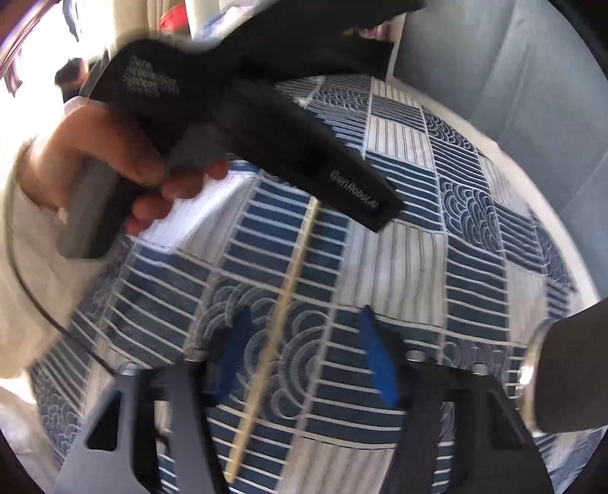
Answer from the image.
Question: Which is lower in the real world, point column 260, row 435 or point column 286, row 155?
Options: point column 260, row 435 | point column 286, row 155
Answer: point column 260, row 435

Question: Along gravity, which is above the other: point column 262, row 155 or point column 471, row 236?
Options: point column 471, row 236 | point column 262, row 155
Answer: point column 262, row 155

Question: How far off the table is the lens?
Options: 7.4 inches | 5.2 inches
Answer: 5.2 inches

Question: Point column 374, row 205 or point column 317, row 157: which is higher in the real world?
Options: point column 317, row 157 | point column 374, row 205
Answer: point column 317, row 157

